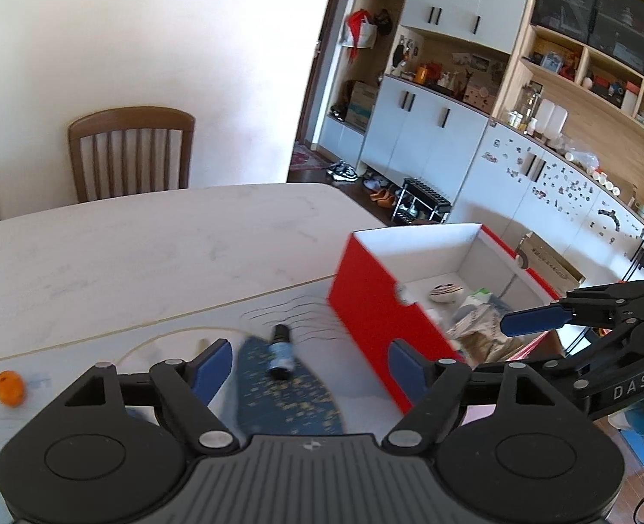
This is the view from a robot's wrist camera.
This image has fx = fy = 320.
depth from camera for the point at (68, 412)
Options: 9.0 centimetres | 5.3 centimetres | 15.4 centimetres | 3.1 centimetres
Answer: 5.3 centimetres
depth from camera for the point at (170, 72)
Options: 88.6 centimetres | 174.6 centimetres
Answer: 88.6 centimetres
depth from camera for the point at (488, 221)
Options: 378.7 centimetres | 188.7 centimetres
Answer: 188.7 centimetres
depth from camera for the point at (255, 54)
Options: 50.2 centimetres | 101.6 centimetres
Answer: 101.6 centimetres
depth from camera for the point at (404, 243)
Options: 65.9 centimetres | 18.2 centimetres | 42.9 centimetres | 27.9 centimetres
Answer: 42.9 centimetres
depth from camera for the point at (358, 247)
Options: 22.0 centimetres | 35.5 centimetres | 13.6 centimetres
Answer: 35.5 centimetres
